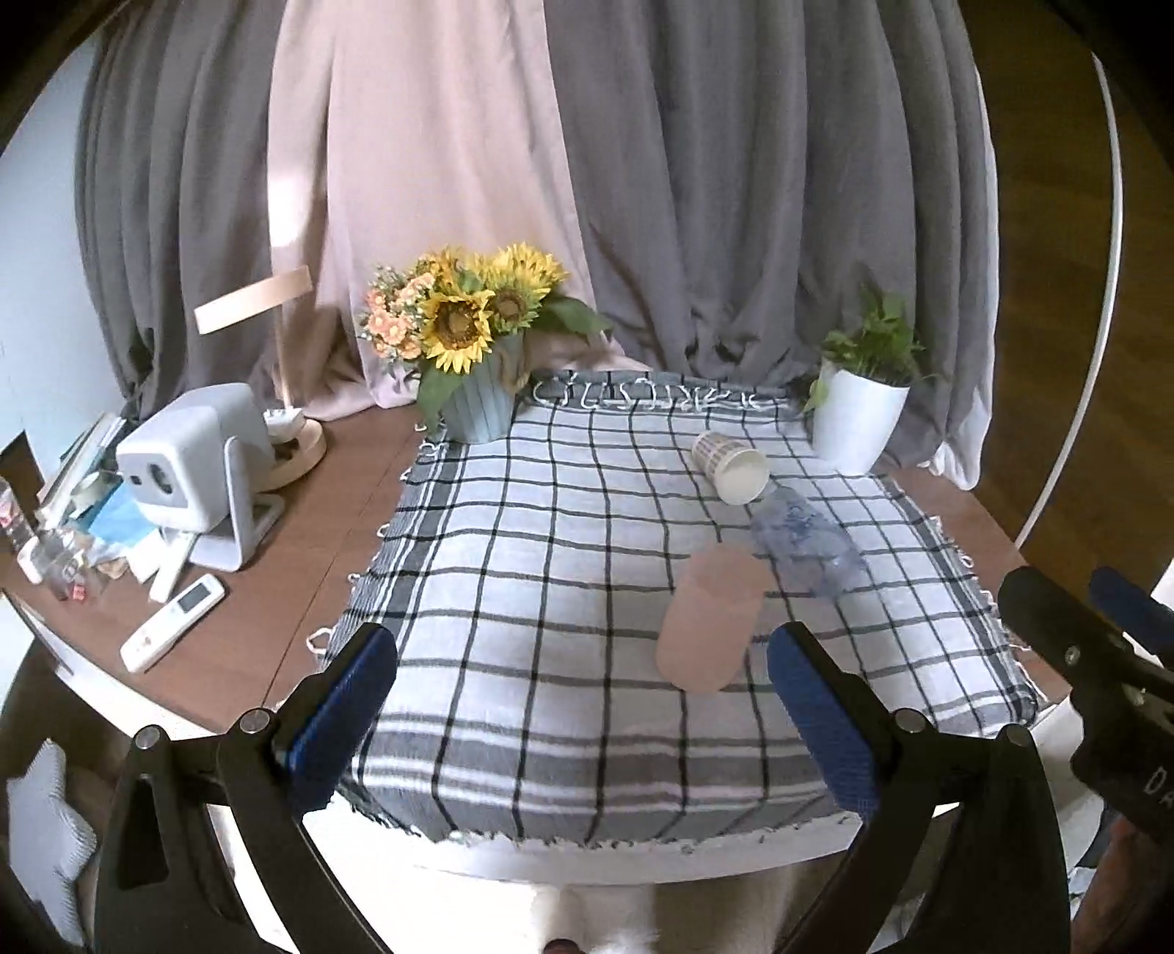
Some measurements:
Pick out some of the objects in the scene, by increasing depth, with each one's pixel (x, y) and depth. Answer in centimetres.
1. paper cup: [709, 625], 28.5 cm
2. clear plastic bottle: [812, 550], 37.8 cm
3. checkered tablecloth: [523, 581], 41.6 cm
4. sunflower bouquet: [441, 317], 44.9 cm
5. paper cup: [739, 472], 49.9 cm
6. potted green plant: [859, 394], 50.4 cm
7. desk lamp: [299, 441], 57.4 cm
8. grey ribbed vase: [480, 410], 59.0 cm

